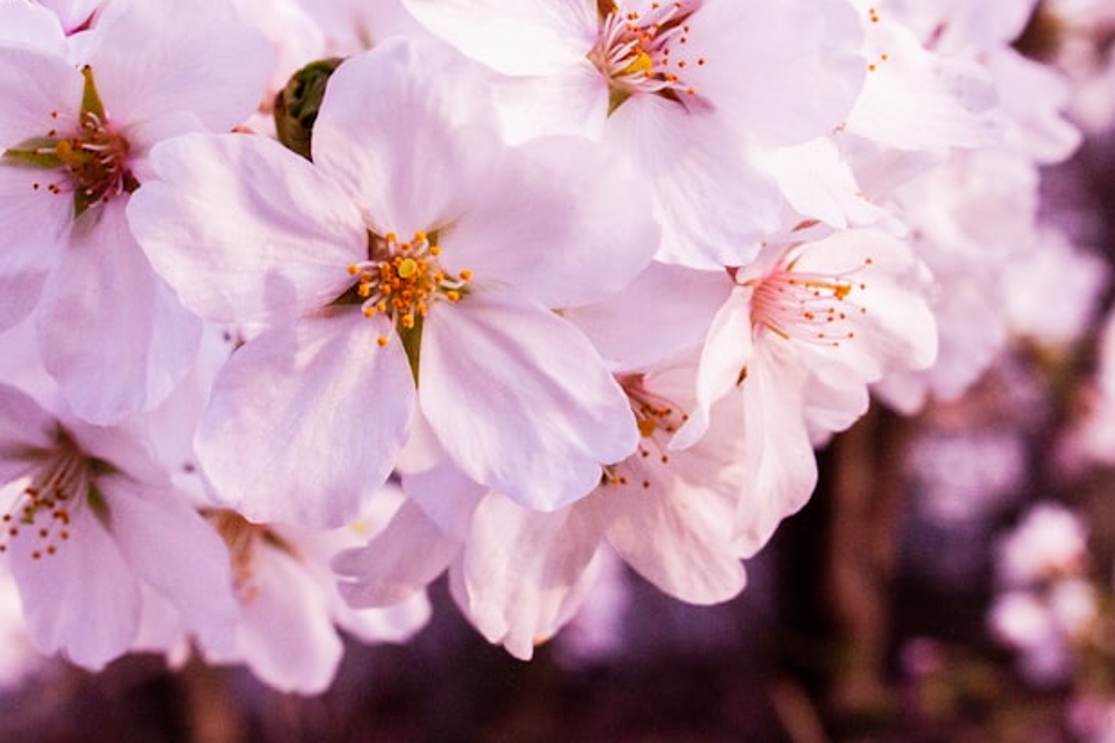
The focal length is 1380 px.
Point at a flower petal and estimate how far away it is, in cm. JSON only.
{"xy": [244, 228], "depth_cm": 9.7}
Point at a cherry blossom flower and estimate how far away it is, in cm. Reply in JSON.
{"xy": [398, 293], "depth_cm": 10.5}
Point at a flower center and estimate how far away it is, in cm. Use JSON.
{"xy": [80, 156], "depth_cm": 10.4}
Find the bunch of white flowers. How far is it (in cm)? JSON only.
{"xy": [1108, 640], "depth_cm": 38.1}
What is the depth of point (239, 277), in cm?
9.7
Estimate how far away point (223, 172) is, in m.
0.096
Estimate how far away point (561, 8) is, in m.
0.105
